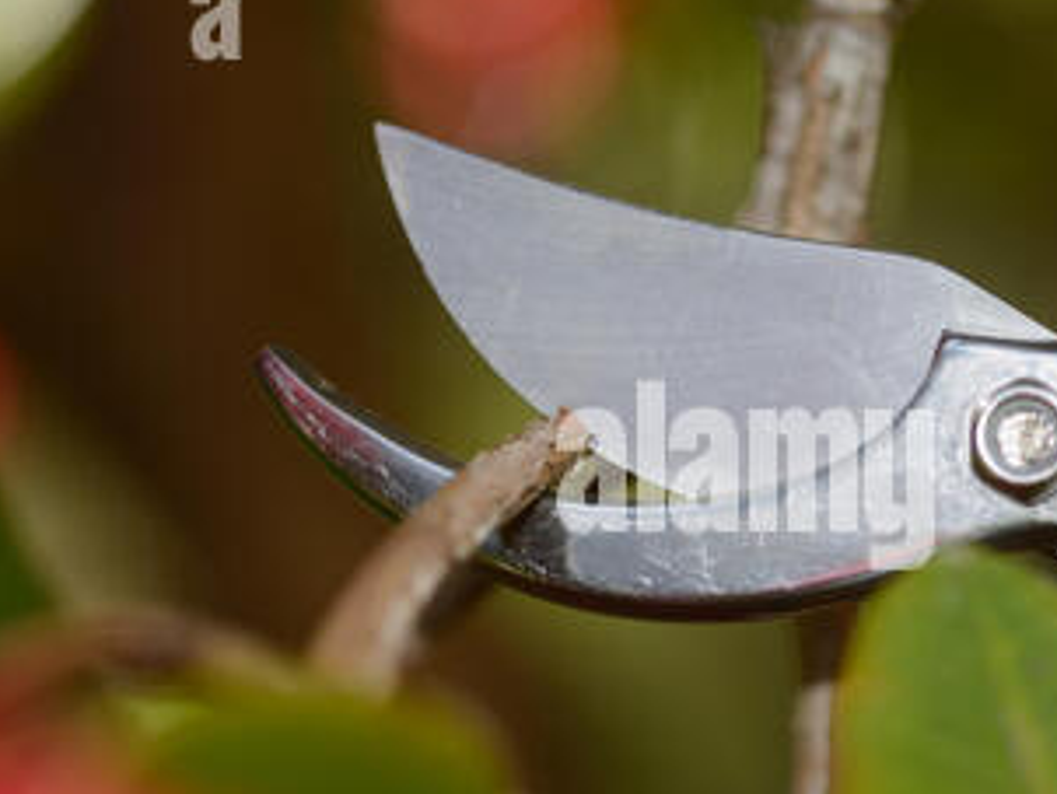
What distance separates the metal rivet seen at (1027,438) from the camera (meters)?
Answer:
That's 0.245 m.
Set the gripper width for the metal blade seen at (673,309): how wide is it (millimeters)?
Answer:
Best guess: 22 mm.
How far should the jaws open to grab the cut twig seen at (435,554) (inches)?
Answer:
Maybe 0.2 in.
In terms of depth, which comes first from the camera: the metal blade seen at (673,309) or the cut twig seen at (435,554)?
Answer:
The cut twig.
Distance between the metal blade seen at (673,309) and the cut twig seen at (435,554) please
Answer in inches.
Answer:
2.4 in or so.
